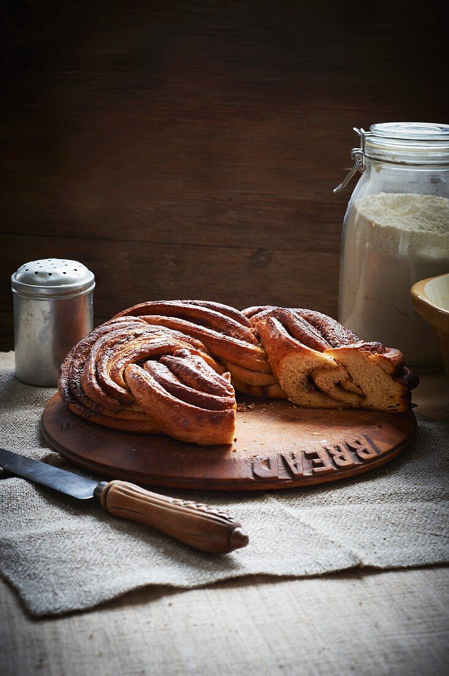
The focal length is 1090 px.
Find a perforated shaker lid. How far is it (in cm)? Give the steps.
Position in the image: (53, 278)
Opposite edges: (11, 279), (94, 278)
Span in pixels = sqrt((94 - 11)**2 + (279 - 278)**2) = 83 px
Physical span ~ 7.1 cm
Depth = focal length * physical span / span in pixels = 1090 * 7.1 / 83 = 93.2 cm
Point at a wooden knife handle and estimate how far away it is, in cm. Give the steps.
Position in the image: (174, 516)
Opposite edges: (96, 489), (246, 542)
Span in pixels = sqrt((246 - 96)**2 + (542 - 489)**2) = 159 px
Physical span ~ 10.3 cm
Depth = focal length * physical span / span in pixels = 1090 * 10.3 / 159 = 70.6 cm
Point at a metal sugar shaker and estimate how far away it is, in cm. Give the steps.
Position in the image: (50, 316)
Opposite edges: (34, 384), (62, 261)
Span in pixels = sqrt((62 - 34)**2 + (384 - 261)**2) = 126 px
Physical span ~ 10.8 cm
Depth = focal length * physical span / span in pixels = 1090 * 10.8 / 126 = 93.4 cm
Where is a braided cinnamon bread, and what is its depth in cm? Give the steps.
Position in the image: (220, 359)
Opposite edges: (61, 373), (401, 362)
Span in pixels = sqrt((401 - 61)**2 + (373 - 362)**2) = 340 px
Physical span ~ 26.8 cm
Depth = focal length * physical span / span in pixels = 1090 * 26.8 / 340 = 85.9 cm
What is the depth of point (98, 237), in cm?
122.5
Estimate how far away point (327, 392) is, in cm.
86.3
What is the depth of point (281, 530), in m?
0.723
